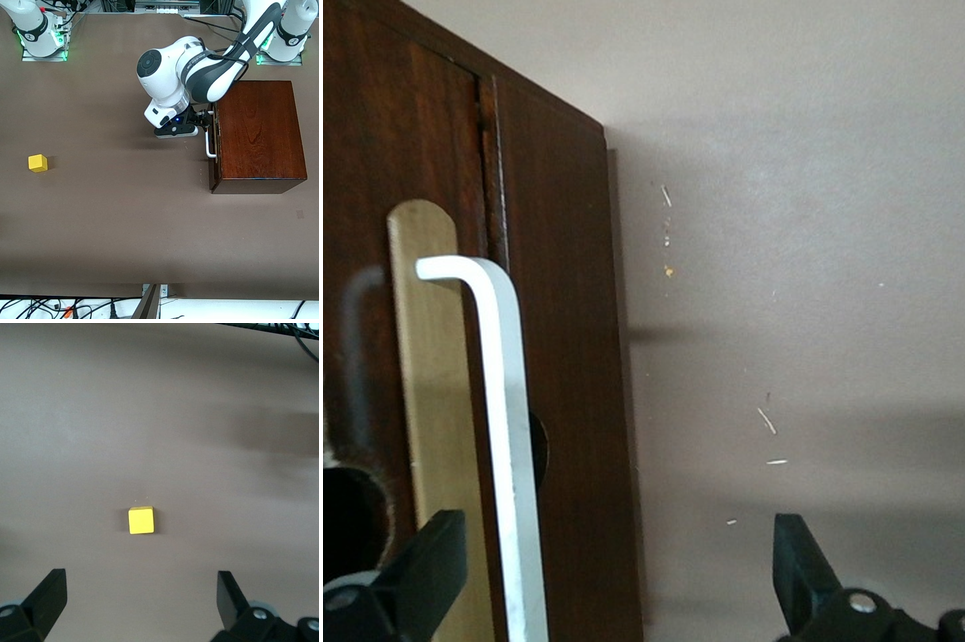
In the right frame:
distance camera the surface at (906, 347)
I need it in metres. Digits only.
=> 0.262
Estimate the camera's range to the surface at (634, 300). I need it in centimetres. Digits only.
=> 32.0
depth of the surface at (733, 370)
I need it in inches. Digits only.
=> 11.8
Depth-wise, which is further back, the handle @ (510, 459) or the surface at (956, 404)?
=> surface at (956, 404)
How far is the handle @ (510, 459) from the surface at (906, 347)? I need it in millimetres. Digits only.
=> 202
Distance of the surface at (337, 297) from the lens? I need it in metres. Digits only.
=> 0.151
